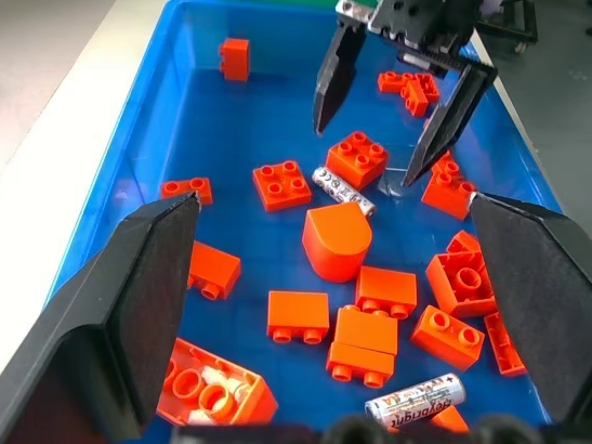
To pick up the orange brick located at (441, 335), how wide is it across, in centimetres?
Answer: ~2.0 cm.
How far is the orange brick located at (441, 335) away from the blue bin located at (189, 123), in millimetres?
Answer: ~213 mm.
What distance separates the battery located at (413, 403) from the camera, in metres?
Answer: ~0.182 m.
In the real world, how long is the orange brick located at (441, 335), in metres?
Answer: ~0.030 m.
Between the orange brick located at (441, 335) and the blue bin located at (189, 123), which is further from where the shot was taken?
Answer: The blue bin.
